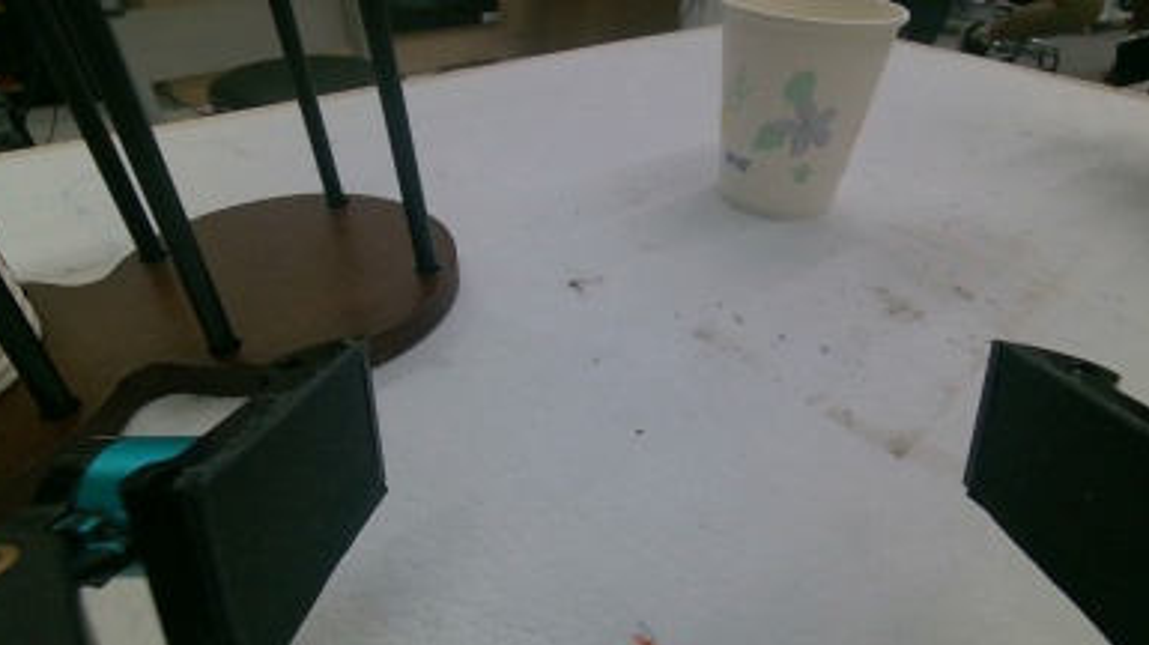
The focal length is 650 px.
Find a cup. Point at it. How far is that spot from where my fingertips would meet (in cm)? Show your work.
Where the fingertips would meet: pixel (670, 401), depth ~ 11.4 cm
Cup: pixel (807, 46), depth ~ 23.4 cm
Forward = object depth - fingertip depth = 23.4 - 11.4 = 12.0 cm
Right of the fingertips ~ 6.0 cm
Down from the fingertips ~ -12.1 cm
Total distance = sqrt(forward**2 + right**2 + down**2) = sqrt(12.0**2 + 6.0**2 + (-12.1)**2) = 18.1 cm
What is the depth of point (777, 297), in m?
0.235
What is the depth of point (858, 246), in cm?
26.9
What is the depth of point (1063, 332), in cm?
22.7
